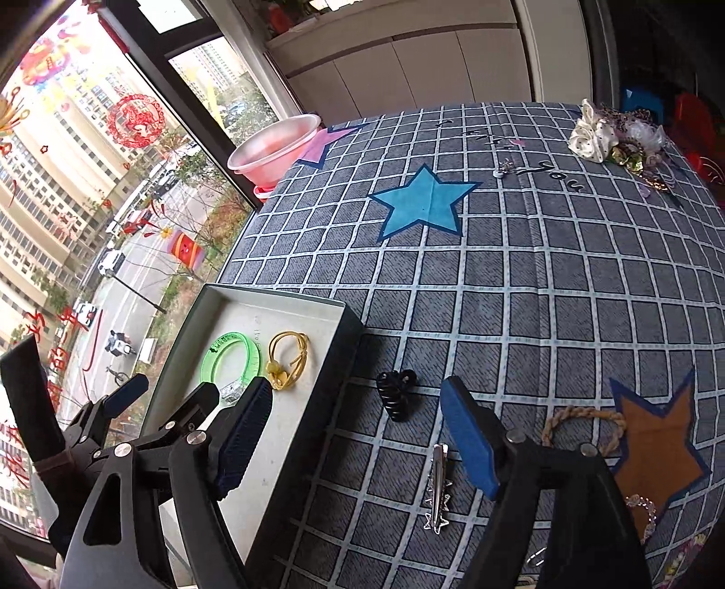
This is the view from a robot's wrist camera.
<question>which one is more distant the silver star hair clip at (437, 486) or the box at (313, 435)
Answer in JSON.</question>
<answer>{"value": "box"}</answer>
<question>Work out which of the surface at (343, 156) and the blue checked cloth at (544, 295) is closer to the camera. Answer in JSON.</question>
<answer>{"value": "blue checked cloth at (544, 295)"}</answer>
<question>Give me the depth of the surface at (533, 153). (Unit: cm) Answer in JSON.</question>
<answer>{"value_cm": 25.9}</answer>
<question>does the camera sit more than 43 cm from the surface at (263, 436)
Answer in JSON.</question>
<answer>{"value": false}</answer>
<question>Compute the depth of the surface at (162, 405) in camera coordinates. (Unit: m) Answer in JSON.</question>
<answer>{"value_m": 0.262}</answer>
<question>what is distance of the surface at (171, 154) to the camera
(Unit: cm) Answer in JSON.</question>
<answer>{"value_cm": 78.4}</answer>
